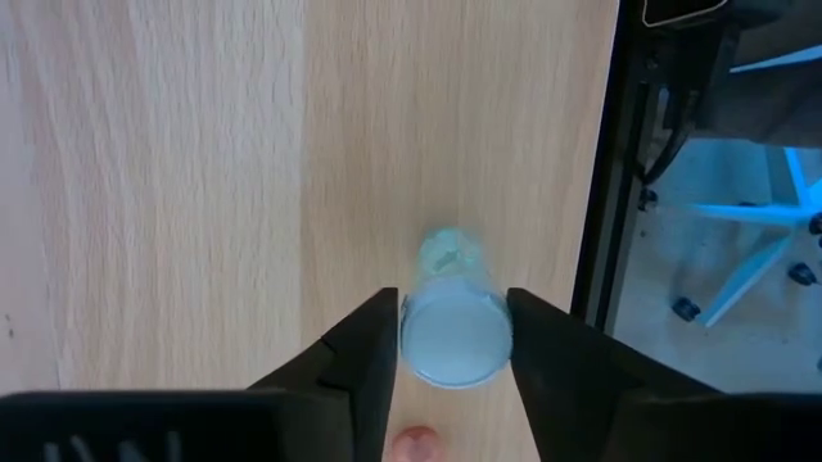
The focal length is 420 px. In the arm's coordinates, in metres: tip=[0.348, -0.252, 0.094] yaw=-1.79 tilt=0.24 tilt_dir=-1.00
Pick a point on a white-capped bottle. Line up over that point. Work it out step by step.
White-capped bottle: at (454, 336)
Where the gripper would land: (453, 307)
Gap right in the picture ≈ -0.003 m
Gap up in the picture ≈ -0.002 m
Picture right, in the arm's axes = (cos(yaw), sin(yaw)) = (cos(-1.79), sin(-1.79)) = (-0.217, -0.976)
Picture up, in the arm's axes = (-sin(yaw), cos(yaw)) = (0.976, -0.217)
Move = gap right · picture right + gap up · picture up = -0.003 · (-0.217, -0.976) + (-0.002) · (0.976, -0.217) = (-0.001, 0.003) m
Target = tip + move = (0.348, -0.252) + (-0.001, 0.003) = (0.347, -0.249) m
Distance to move = √((-0.001)² + 0.003²) = 0.003 m
Lined up before moving (within 0.02 m)? 0.003 < 0.02, so yes
